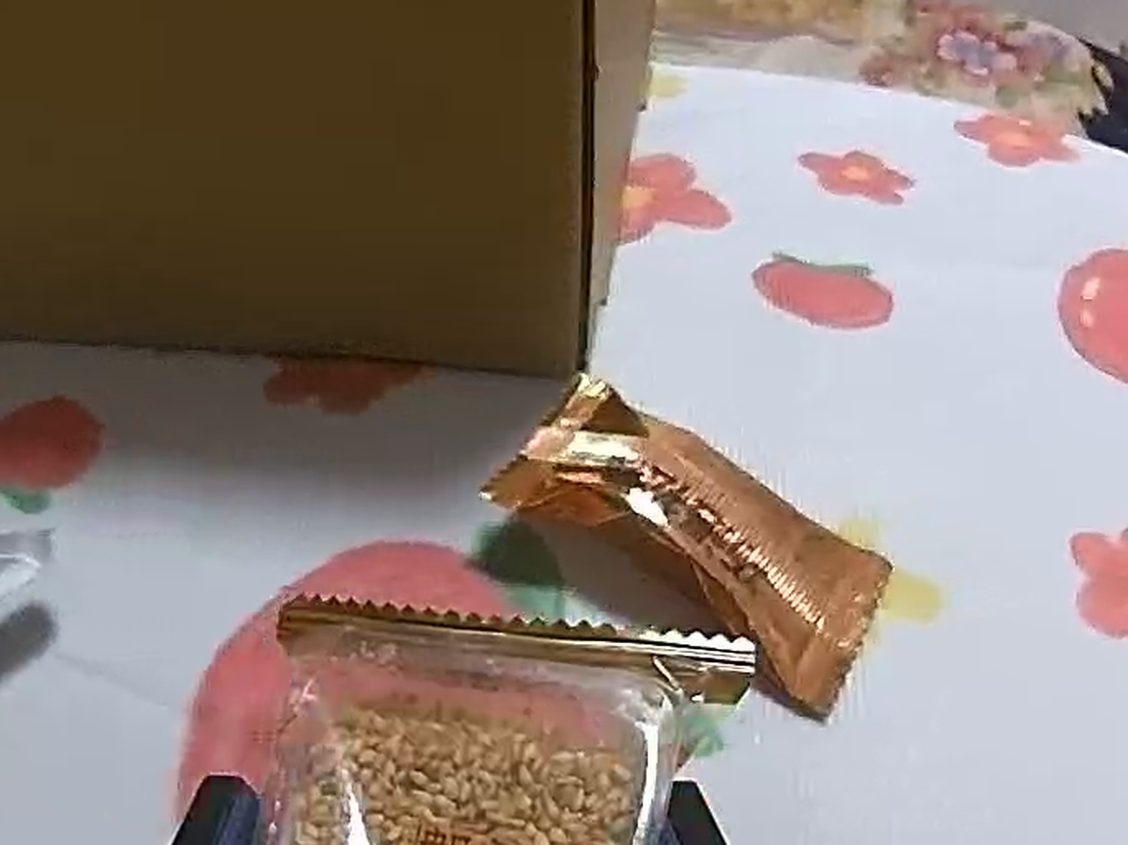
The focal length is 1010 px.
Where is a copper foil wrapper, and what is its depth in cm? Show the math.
Location: (605, 467)
Edges: (541, 429), (862, 646)
Size in the image = √((862 − 541)² + (646 − 429)²) = 387 px
True size ≈ 6.6 cm
Distance = focal length × true size / size in the image = 1010 × 6.6 / 387 = 17.2 cm
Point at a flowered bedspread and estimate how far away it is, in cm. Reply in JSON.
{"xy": [1091, 793], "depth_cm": 13.4}
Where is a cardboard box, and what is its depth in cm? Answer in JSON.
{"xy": [268, 51], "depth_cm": 16.4}
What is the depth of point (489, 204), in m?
0.180
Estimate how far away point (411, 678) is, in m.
0.128
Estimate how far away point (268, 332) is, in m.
0.217
